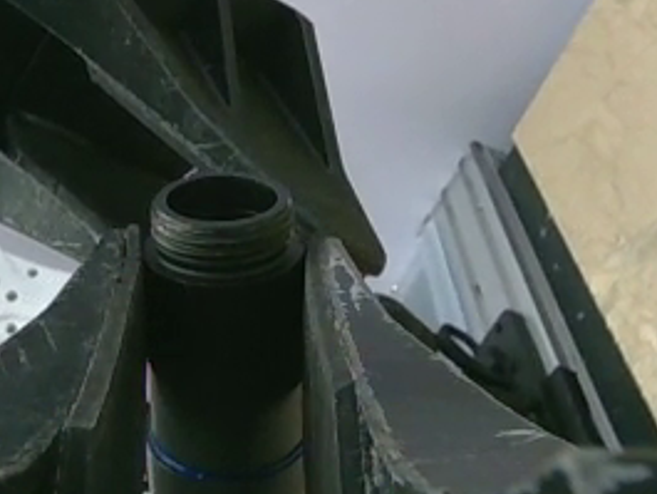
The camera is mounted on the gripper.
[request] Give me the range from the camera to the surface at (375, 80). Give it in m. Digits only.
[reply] 0.762
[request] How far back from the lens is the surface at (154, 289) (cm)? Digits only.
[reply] 12.5
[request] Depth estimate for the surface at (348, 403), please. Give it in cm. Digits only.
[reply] 8.7
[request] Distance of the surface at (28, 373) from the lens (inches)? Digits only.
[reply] 3.5
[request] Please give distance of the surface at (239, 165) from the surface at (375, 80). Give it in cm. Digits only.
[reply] 60.4
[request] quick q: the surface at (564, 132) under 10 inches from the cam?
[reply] No
